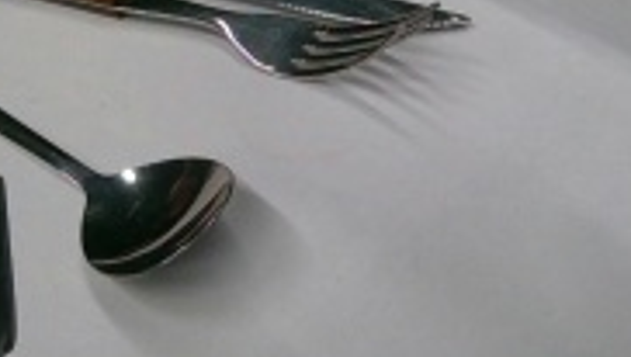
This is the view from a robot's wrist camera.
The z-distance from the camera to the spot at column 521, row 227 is 17.1 cm.
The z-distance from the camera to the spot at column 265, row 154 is 19.5 cm.
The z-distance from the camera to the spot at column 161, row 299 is 17.1 cm.
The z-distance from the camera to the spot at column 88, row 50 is 23.4 cm.
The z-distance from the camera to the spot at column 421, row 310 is 16.1 cm.
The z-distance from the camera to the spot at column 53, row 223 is 19.0 cm.
